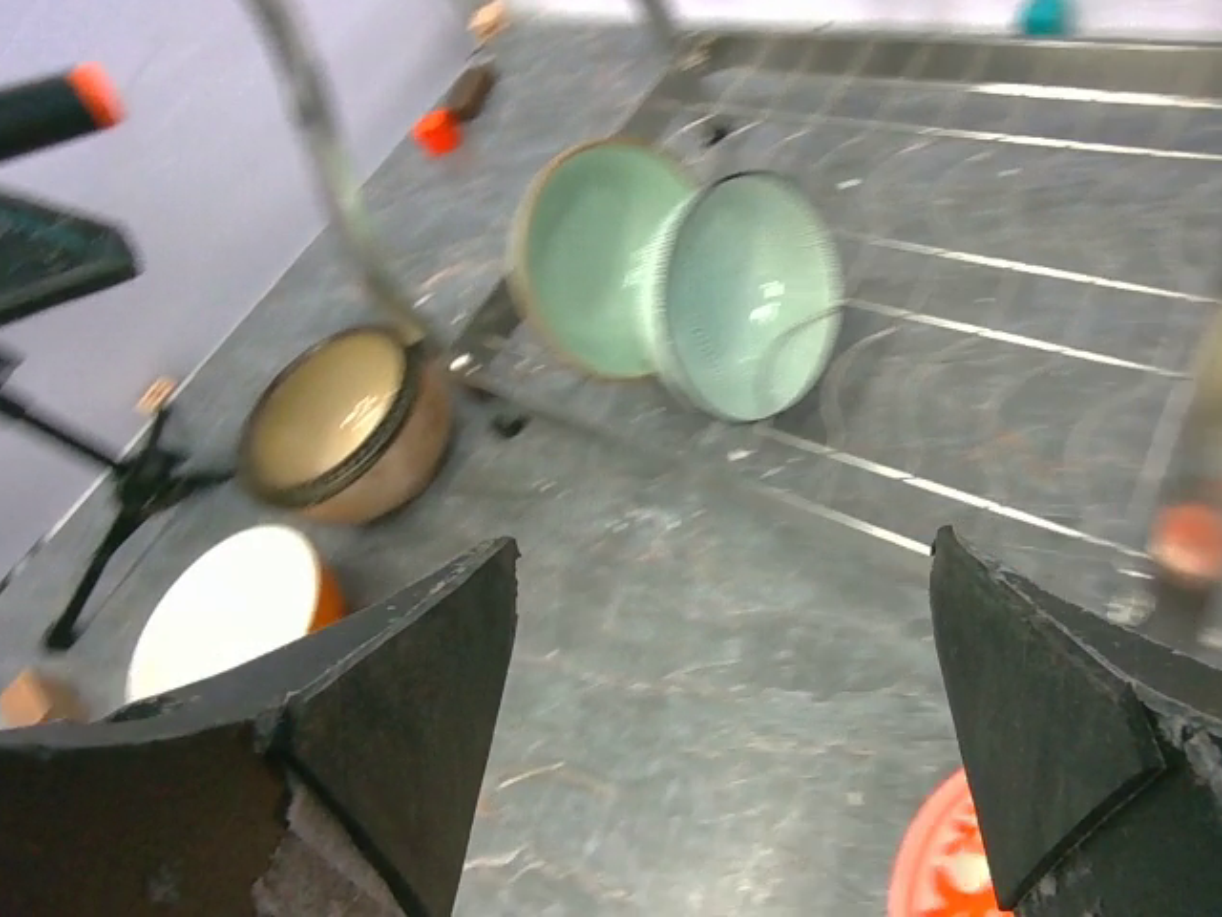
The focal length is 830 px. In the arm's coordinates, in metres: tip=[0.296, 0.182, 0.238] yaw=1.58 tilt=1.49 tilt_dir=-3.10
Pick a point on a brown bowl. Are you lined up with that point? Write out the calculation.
Brown bowl: at (350, 425)
Spot straight below the gripper: (915, 807)
Error right in the picture ≈ -0.285 m
Error up in the picture ≈ 0.212 m
Picture right, in the arm's axes = (cos(yaw), sin(yaw)) = (cos(1.58), sin(1.58)) = (-0.009, 1.000)
Picture up, in the arm's axes = (-sin(yaw), cos(yaw)) = (-1.000, -0.009)
Move = error right * picture right + error up * picture up = -0.285 * (-0.009, 1.000) + 0.212 * (-1.000, -0.009) = (-0.209, -0.287) m
Goal = tip + move = (0.296, 0.182) + (-0.209, -0.287) = (0.087, -0.105) m
Distance to move = sqrt((-0.209)^2 + (-0.287)^2) = 0.355 m
Lined up (within 0.02 m)? 0.355 >= 0.02, so no
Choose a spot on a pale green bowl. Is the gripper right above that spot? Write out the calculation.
Pale green bowl: at (602, 195)
Spot straight below the gripper: (915, 807)
Error right in the picture ≈ -0.106 m
Error up in the picture ≈ 0.278 m
Picture right, in the arm's axes = (cos(yaw), sin(yaw)) = (cos(1.58), sin(1.58)) = (-0.009, 1.000)
Picture up, in the arm's axes = (-sin(yaw), cos(yaw)) = (-1.000, -0.009)
Move = error right * picture right + error up * picture up = -0.106 * (-0.009, 1.000) + 0.278 * (-1.000, -0.009) = (-0.277, -0.109) m
Goal = tip + move = (0.296, 0.182) + (-0.277, -0.109) = (0.019, 0.073) m
Distance to move = sqrt((-0.277)^2 + (-0.109)^2) = 0.298 m
Lined up (within 0.02 m)? 0.298 >= 0.02, so no
